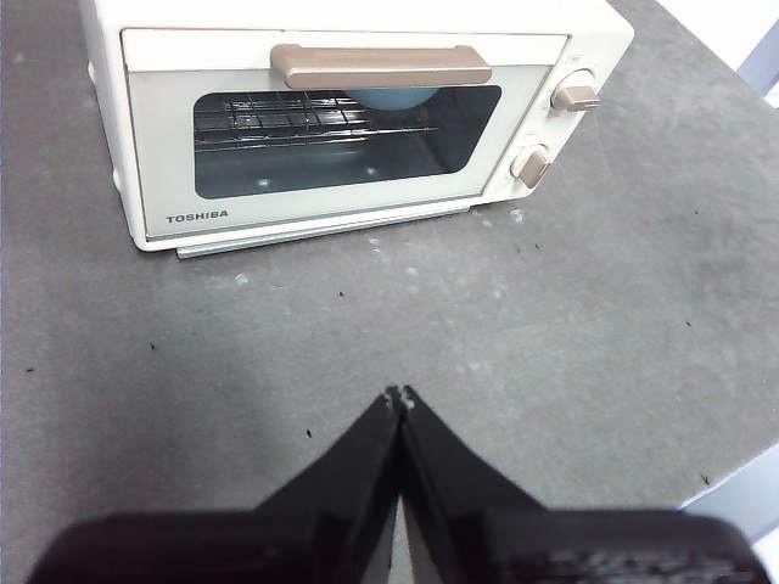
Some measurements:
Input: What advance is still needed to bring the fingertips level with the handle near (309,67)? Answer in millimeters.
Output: about 214 millimeters
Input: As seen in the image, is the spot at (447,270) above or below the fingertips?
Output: above
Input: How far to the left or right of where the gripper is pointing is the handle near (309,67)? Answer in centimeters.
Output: left: 4.8 centimeters
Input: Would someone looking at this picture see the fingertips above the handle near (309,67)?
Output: no
